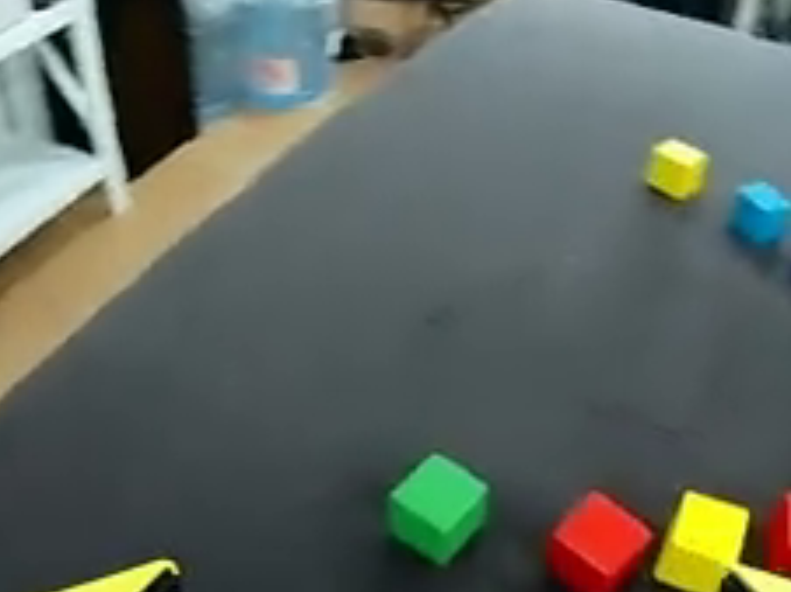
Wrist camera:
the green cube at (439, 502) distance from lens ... 12 in.
